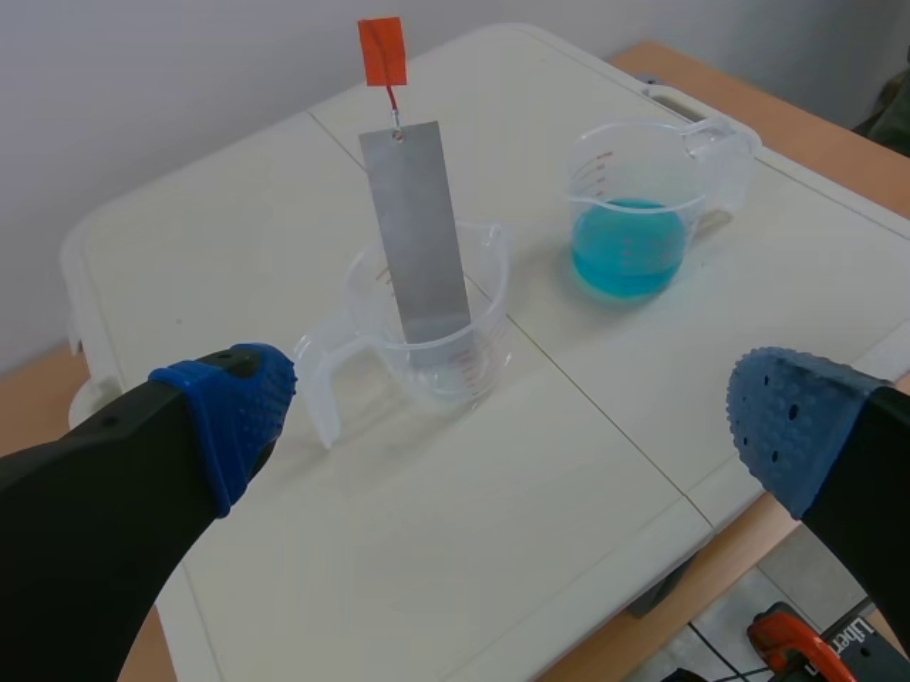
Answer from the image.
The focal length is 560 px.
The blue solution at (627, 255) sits 36.0 cm from the camera.
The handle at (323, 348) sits 31.0 cm from the camera.
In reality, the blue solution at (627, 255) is 7.2 cm wide.
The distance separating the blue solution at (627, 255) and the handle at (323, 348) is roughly 20.0 cm.
